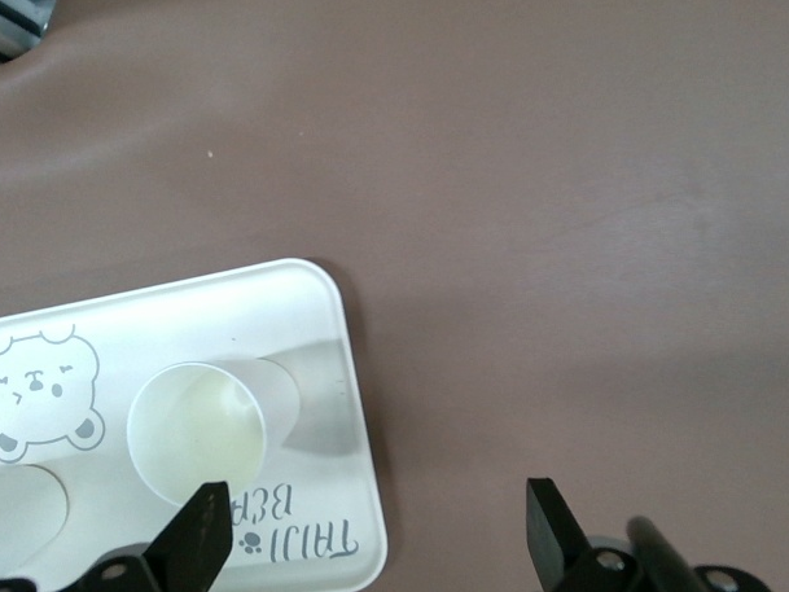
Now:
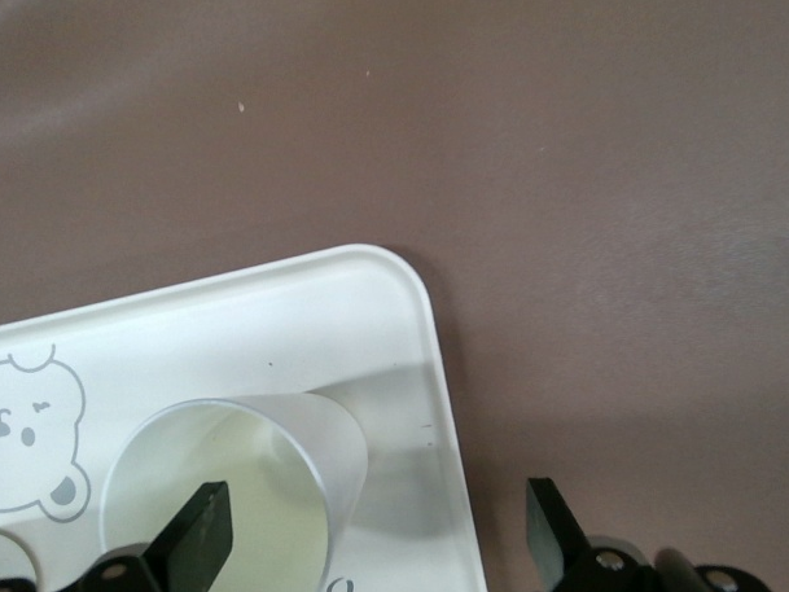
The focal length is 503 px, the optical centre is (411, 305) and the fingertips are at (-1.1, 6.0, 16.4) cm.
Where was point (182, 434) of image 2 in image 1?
[172, 386]
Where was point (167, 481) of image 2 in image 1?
[163, 418]
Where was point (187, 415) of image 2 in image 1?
[176, 373]
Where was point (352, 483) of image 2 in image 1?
[285, 415]
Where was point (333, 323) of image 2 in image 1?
[276, 311]
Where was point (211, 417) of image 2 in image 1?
[193, 374]
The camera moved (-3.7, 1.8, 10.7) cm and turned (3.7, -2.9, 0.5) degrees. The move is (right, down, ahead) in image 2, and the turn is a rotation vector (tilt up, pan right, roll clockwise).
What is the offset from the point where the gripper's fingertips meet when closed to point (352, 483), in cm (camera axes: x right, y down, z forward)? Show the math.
Match in image 1: (285, 415)
Lens distortion: small
Corrected for the turn = (285, 415) rotated by (-3.7, 2.9, -0.5) degrees = (311, 449)
Parallax in x = 311 − 352 = -41 px
Pixels from centre = 311 − 411 = -100 px
Depth = (focal length × move right − pixels from centre × move ahead) ÷ parallax = (503 × (-3.7) − (-100) × 10.7) ÷ (-41) = (-1861.1 − (-1070)) ÷ (-41) = -791.1 ÷ (-41) = 19.3 cm
Right of the camera = (x − centre x) × depth ÷ focal length = (352 − 411) × 19.3 ÷ 503 = -2.3 cm
Down from the camera = (y − centre y) × depth ÷ focal length = (483 − 305) × 19.3 ÷ 503 = 6.8 cm
Offset = (right, down, depth) − fingertips = (-2.3, 6.8, 19.3) − (-1.1, 6.0, 16.4) = (-1.2, 0.8, 2.9) cm
Between the fingers? no
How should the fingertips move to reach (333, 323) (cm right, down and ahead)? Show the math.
Match in image 1: (276, 311)
Lens distortion: small
Corrected for the turn = (276, 311) rotated by (-3.7, 2.9, -0.5) degrees = (303, 344)
Parallax in x = 303 − 333 = -30 px
Pixels from centre = 303 − 411 = -108 px
Depth = (focal length × move right − pixels from centre × move ahead) ÷ parallax = (503 × (-3.7) − (-108) × 10.7) ÷ (-30) = (-1861.1 − (-1155.6)) ÷ (-30) = -705.5 ÷ (-30) = 23.5 cm
Right of the camera = (x − centre x) × depth ÷ focal length = (333 − 411) × 23.5 ÷ 503 = -3.6 cm
Down from the camera = (y − centre y) × depth ÷ focal length = (323 − 305) × 23.5 ÷ 503 = 0.8 cm
Offset = (right, down, depth) − fingertips = (-3.6, 0.8, 23.5) − (-1.1, 6.0, 16.4) = (-2.5, -5.2, 7.1) cm
Between the fingers? no
